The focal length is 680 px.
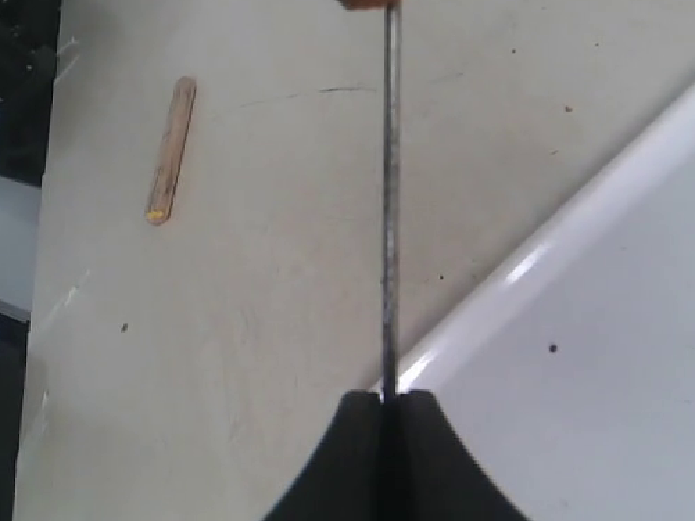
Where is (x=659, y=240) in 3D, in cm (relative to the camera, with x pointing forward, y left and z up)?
(25.0, -11.6, 0.7)

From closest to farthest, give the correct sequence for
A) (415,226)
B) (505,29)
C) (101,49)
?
(415,226) → (505,29) → (101,49)

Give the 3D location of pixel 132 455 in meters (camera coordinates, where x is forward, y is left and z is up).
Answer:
(0.404, 0.123, -0.112)

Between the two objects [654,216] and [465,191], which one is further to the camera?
[465,191]

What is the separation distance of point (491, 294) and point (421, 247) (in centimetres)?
6.4

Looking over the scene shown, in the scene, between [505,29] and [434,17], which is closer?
[505,29]

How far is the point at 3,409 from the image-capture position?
1.671 ft

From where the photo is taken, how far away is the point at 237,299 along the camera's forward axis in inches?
16.30

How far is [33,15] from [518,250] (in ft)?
3.85

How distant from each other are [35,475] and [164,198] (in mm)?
210

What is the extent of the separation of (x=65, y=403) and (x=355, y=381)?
262 millimetres

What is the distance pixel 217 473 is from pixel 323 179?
0.584ft

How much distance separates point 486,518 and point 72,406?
0.45 m

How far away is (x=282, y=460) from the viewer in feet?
1.06

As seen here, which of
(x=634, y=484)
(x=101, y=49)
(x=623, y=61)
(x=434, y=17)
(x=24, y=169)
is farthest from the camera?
(x=24, y=169)

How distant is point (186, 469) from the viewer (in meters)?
0.37

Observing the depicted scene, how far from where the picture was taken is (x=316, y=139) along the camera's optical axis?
1.465ft

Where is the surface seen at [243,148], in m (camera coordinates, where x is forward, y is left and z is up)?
(0.506, 0.076, 0.082)

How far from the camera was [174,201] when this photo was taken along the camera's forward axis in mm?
537

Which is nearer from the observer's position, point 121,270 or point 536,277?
point 536,277

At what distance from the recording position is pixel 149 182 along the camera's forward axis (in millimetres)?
585

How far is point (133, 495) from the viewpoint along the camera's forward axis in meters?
0.38

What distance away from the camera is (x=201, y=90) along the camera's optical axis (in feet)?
2.01
